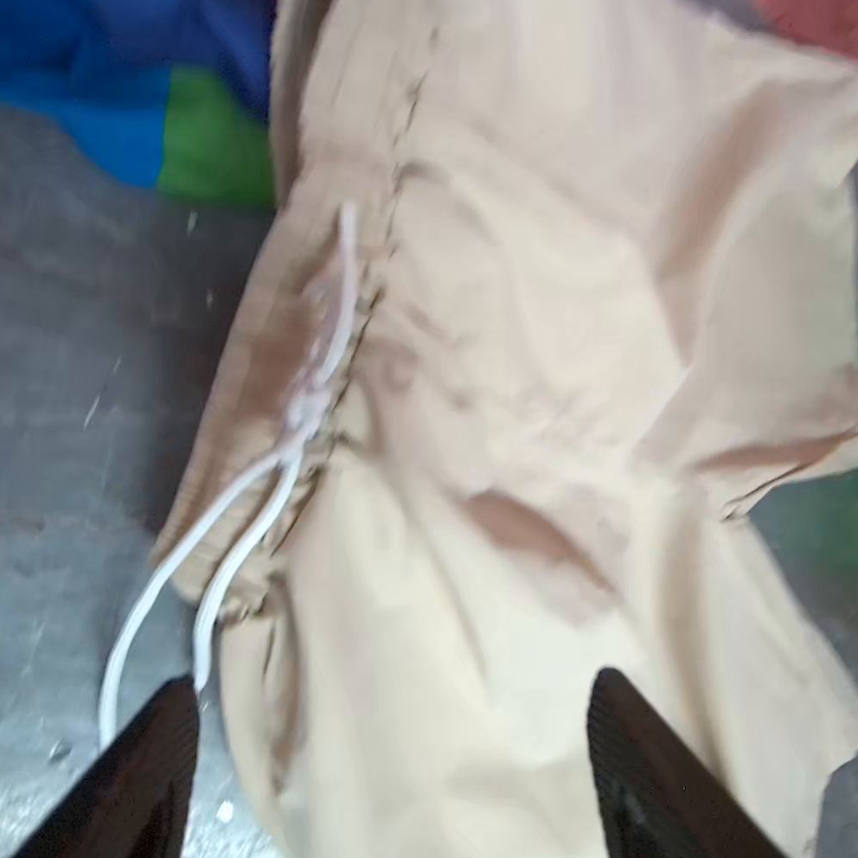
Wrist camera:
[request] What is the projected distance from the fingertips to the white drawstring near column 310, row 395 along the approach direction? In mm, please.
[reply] Counting only the direction the gripper points, the white drawstring near column 310, row 395 is ahead of the jaw tips by 92 mm.
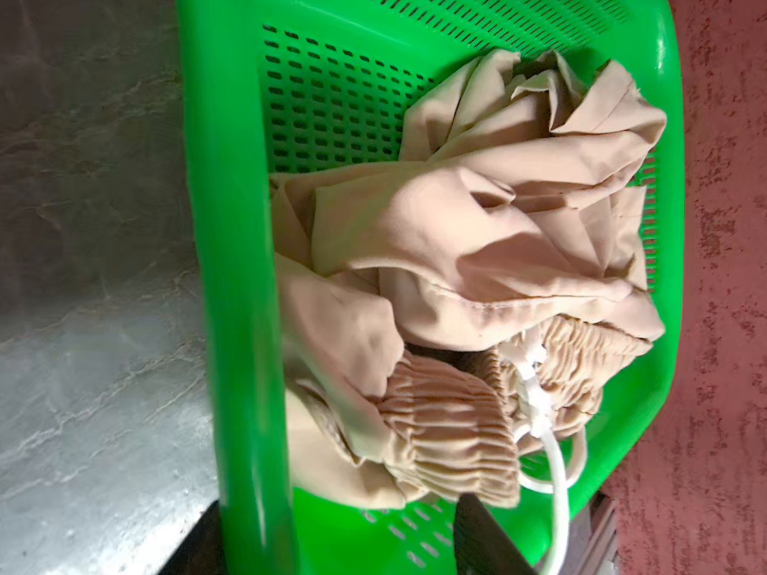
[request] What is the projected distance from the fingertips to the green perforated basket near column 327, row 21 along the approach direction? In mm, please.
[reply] Counting only the direction the gripper points, the green perforated basket near column 327, row 21 is ahead of the jaw tips by 177 mm.
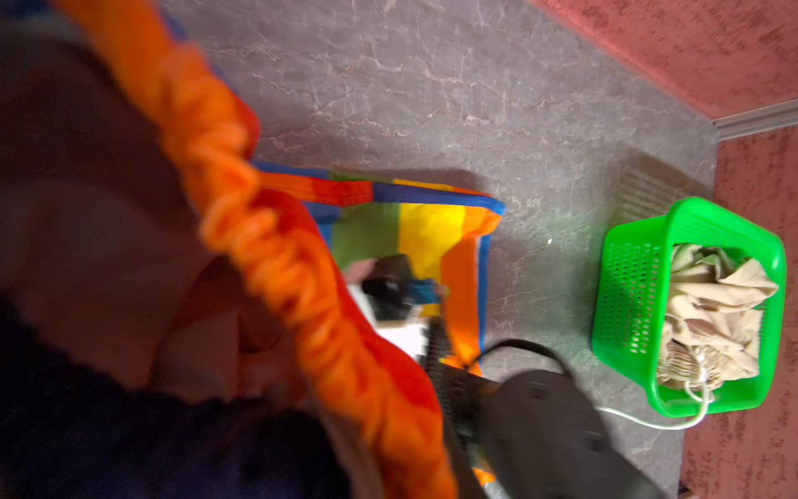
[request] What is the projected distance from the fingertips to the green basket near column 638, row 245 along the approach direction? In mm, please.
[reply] Counting only the direction the gripper points, the green basket near column 638, row 245 is ahead of the jaw tips by 277 mm.
